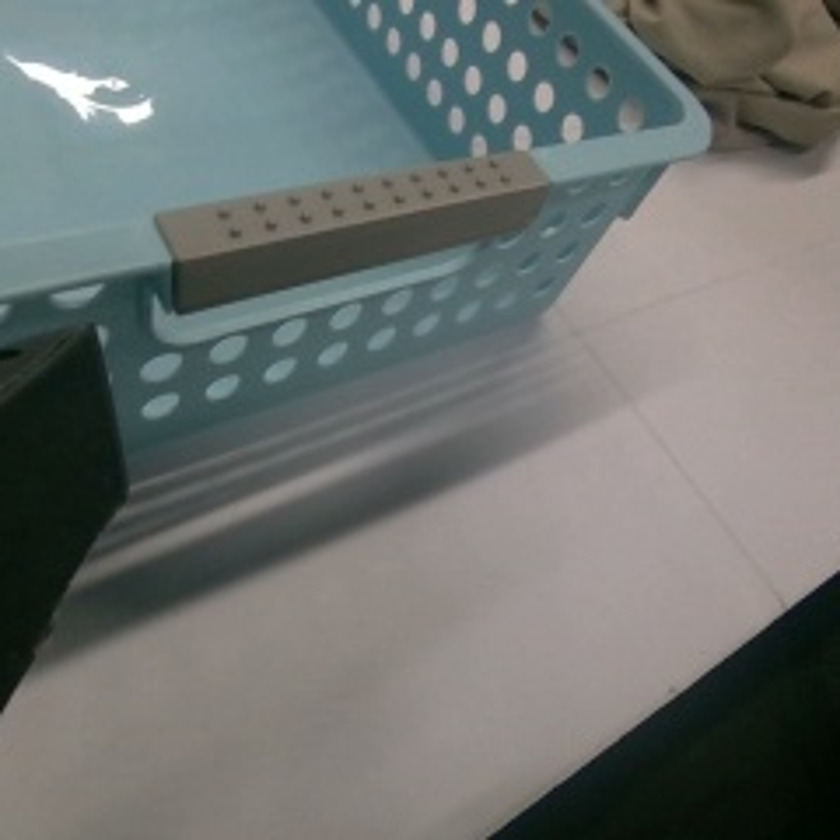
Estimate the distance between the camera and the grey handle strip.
about 13.2 centimeters

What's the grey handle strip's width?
about 1.6 centimeters

